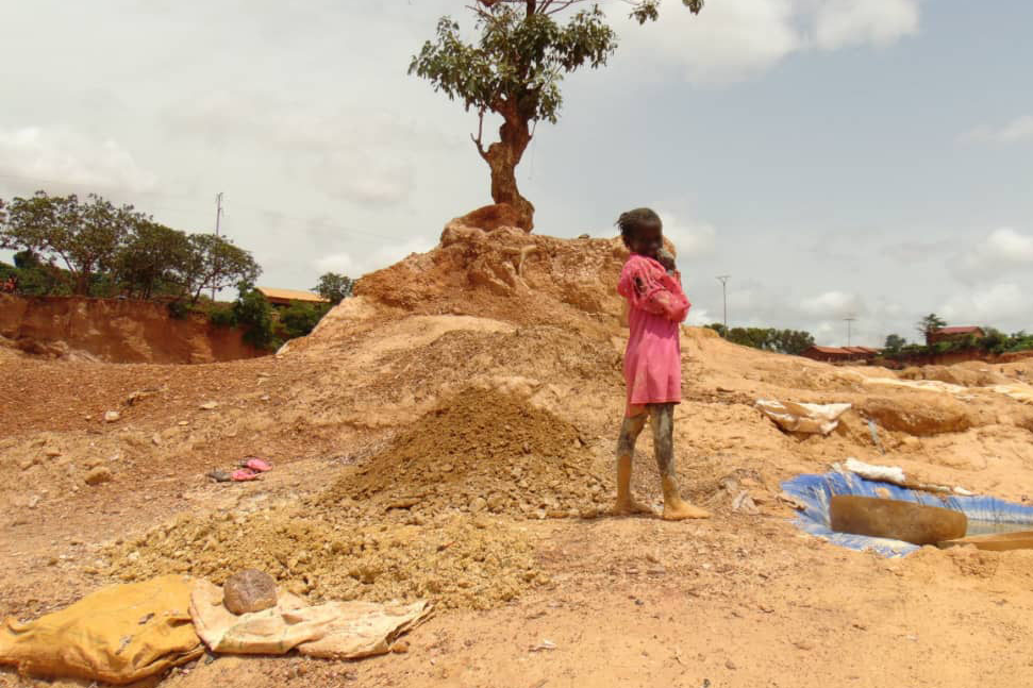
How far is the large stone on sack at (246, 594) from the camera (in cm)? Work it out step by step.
Opposite edges: (222, 592), (277, 592)
Actual size ≈ 18.9 cm
Size in the image = 277 - 222 = 55 px
Focal length ≈ 720 px
Depth = focal length × actual size / size in the image = 720 × 18.9 / 55 = 247.4 cm
